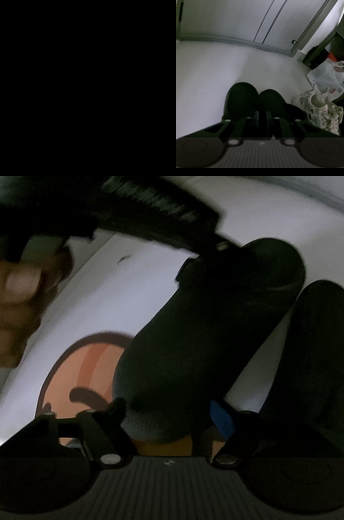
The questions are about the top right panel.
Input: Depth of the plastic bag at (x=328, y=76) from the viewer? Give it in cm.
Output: The plastic bag at (x=328, y=76) sits about 44.2cm away.
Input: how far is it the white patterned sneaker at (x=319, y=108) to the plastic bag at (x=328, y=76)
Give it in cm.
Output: About 28.8cm, straight-line.
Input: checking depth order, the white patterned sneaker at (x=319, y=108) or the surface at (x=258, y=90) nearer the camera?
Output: The white patterned sneaker at (x=319, y=108), I think.
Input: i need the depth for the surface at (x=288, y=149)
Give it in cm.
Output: Approximately 4.9cm.
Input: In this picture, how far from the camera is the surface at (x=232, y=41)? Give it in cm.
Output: Close to 45.2cm.
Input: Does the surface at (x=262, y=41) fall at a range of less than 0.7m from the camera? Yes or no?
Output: yes
